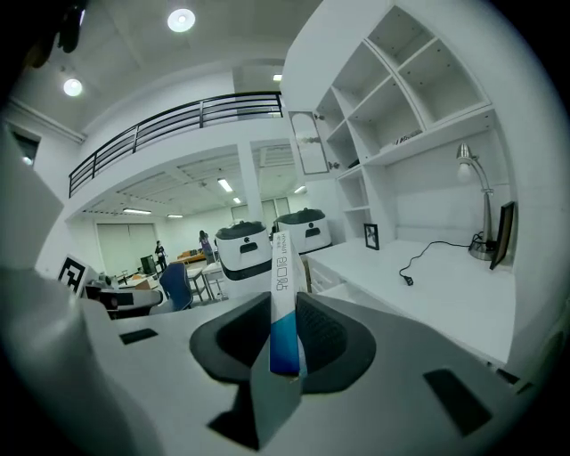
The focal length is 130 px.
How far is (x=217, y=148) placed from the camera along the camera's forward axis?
5.954 feet

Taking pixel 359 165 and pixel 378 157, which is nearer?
pixel 378 157

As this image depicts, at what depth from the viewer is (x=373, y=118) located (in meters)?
0.62

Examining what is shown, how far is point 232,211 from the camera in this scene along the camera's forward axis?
195.72 inches

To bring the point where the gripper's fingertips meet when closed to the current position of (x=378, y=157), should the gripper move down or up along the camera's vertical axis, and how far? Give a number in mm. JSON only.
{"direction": "up", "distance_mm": 409}

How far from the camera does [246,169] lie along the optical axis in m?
1.91

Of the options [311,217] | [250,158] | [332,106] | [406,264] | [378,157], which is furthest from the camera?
[250,158]

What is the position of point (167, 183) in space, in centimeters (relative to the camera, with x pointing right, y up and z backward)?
(-292.7, 109.3, -269.1)

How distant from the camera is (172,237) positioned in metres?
4.64

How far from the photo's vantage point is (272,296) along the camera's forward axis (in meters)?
0.11

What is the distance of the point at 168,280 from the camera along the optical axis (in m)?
1.13

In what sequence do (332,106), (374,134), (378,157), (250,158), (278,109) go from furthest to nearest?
(278,109), (250,158), (332,106), (374,134), (378,157)

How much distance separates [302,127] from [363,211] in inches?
31.95

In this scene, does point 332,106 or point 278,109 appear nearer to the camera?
point 332,106

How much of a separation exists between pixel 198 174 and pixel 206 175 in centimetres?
20.4

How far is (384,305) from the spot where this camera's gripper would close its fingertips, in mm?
395

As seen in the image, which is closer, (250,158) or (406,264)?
(406,264)

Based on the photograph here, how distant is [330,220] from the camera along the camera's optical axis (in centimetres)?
160.8

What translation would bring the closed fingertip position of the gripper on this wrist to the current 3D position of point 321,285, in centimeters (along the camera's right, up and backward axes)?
(23.3, -30.2, -65.9)

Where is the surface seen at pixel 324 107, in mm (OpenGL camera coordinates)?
(330, 971, -851)

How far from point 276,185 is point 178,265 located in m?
3.60

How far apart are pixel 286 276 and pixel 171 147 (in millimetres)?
2726

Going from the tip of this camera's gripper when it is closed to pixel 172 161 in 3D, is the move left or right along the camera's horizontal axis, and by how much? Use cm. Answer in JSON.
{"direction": "left", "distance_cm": 182.5}

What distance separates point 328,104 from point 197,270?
2.87 metres

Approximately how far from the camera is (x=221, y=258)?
120.1 cm

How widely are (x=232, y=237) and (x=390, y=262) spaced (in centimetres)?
114.5

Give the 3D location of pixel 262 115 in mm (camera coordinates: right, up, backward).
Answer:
(-402, 2085, -2068)
